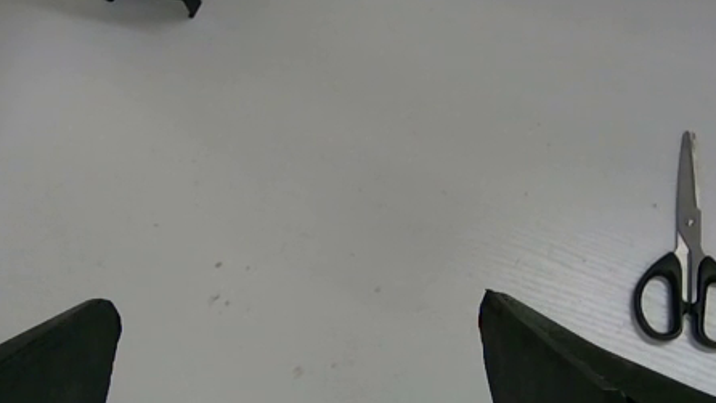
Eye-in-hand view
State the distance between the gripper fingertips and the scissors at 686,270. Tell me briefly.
The distance separating the scissors at 686,270 from the fingertips is 36.4 centimetres.
